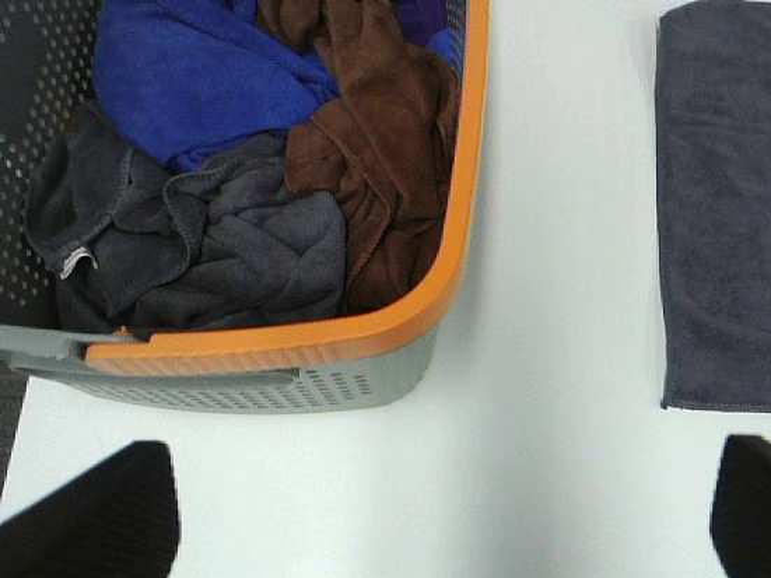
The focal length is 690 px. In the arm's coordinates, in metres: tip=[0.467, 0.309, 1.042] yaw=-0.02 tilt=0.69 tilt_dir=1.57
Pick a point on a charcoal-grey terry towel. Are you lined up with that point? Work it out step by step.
Charcoal-grey terry towel: pixel (210, 248)
Going straight down, the gripper lands at: (439, 523)
Error right in the picture ≈ -0.135 m
Error up in the picture ≈ 0.150 m
Picture right, in the arm's axes = (cos(yaw), sin(yaw)) = (cos(-0.02), sin(-0.02)) = (1.000, -0.020)
Picture up, in the arm's axes = (-sin(yaw), cos(yaw)) = (0.020, 1.000)
Move = error right × picture right + error up × picture up = -0.135 × (1.000, -0.020) + 0.150 × (0.020, 1.000) = (-0.132, 0.153) m
Goal = tip + move = (0.467, 0.309) + (-0.132, 0.153) = (0.335, 0.462) m
Distance to move = √((-0.132)² + 0.153²) = 0.202 m
Lined up (within 0.02 m)? 0.202 ≥ 0.02, so no
